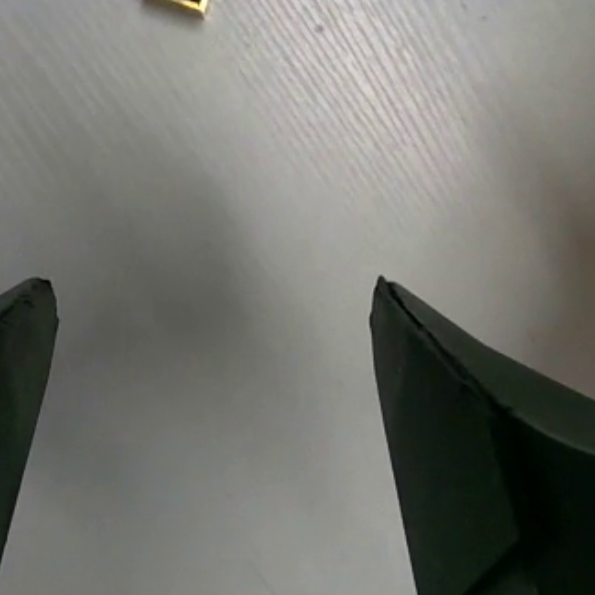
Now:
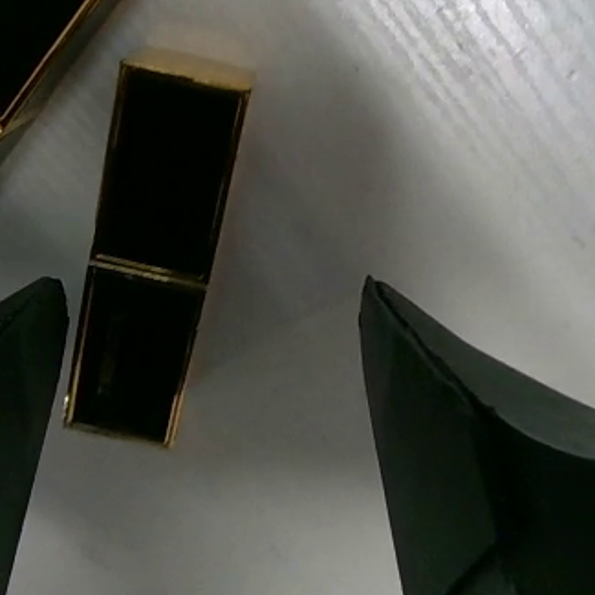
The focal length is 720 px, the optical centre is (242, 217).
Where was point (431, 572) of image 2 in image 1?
on the gripper
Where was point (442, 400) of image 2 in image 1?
on the gripper
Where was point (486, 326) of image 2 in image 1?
out of view
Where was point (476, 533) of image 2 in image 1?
on the gripper
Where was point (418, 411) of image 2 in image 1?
on the gripper
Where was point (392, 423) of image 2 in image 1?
on the gripper
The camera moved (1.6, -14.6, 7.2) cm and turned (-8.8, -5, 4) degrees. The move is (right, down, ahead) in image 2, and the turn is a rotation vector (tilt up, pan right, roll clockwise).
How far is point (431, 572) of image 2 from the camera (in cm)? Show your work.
Same point in image 1: it moves with the camera, so can't triangulate
Estimated depth ≈ 9.7 cm
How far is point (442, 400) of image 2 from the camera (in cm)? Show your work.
Same point in image 1: it moves with the camera, so can't triangulate
Estimated depth ≈ 9.2 cm
